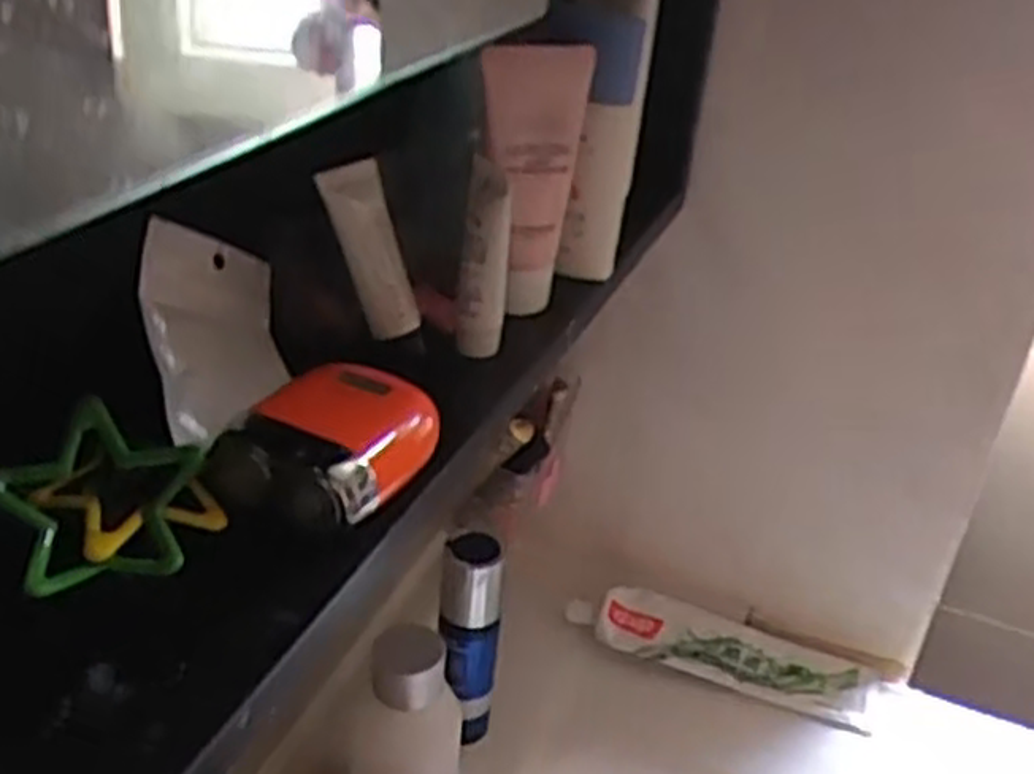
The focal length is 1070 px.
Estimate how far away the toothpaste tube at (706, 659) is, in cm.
70.5
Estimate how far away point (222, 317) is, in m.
0.350
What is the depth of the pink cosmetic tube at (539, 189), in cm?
42.0
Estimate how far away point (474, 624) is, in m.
0.590
